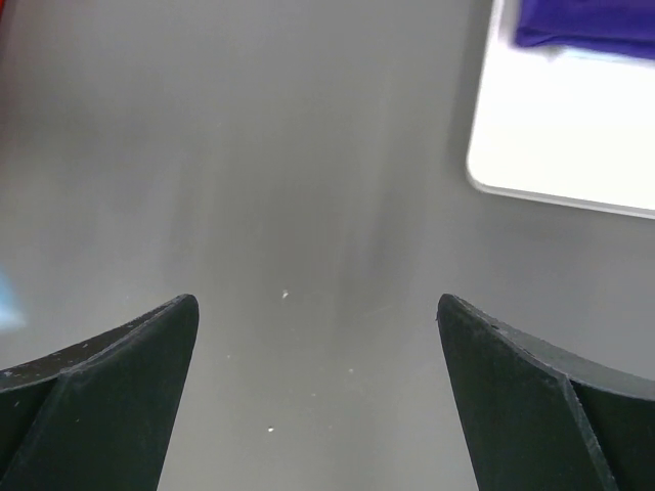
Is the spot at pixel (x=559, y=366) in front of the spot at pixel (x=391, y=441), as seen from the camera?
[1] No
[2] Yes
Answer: [2]
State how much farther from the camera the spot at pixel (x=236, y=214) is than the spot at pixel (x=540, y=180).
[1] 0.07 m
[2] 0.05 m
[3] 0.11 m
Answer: [1]
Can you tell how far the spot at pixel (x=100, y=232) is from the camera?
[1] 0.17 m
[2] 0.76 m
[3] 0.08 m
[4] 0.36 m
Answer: [4]
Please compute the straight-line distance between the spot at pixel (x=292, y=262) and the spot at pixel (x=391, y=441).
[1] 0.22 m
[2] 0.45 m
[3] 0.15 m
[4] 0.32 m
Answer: [3]
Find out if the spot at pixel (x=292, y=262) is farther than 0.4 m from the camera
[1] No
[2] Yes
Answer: [1]
